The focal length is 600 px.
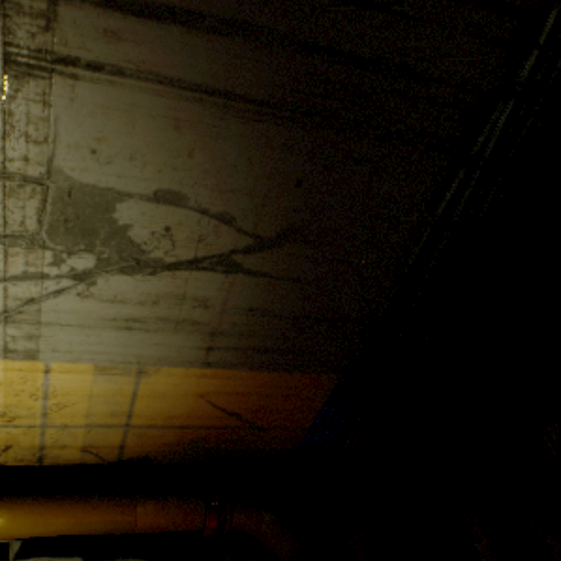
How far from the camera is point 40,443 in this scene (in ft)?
20.9

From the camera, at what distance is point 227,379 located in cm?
632

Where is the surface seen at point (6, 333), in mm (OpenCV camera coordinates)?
(-2427, 484, 5229)

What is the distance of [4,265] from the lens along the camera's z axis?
477cm

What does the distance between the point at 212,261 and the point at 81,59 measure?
75.1 inches

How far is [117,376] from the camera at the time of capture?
19.4 feet

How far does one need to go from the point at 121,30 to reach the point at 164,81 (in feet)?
1.31

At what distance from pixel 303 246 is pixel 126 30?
2.23m

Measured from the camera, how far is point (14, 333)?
525 centimetres

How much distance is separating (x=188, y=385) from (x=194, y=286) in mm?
1412

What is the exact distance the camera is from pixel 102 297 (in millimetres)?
5197

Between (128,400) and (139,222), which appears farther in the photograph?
(128,400)

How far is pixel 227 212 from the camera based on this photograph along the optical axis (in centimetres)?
490

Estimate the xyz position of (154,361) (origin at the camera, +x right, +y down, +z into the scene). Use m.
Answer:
(-1.26, 0.82, 5.88)

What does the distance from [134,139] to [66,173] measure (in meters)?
0.55

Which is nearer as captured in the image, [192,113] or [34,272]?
[192,113]

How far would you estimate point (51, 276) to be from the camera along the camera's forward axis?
4.93 metres

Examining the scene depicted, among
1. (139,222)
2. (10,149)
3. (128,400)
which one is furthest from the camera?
(128,400)

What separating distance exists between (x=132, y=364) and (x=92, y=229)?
5.46 feet

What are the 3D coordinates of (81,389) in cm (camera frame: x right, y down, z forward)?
(-202, 112, 593)

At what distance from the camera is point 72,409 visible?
6.11 meters

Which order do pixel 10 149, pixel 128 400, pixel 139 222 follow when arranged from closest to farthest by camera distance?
pixel 10 149 → pixel 139 222 → pixel 128 400

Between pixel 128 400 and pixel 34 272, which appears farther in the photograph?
pixel 128 400
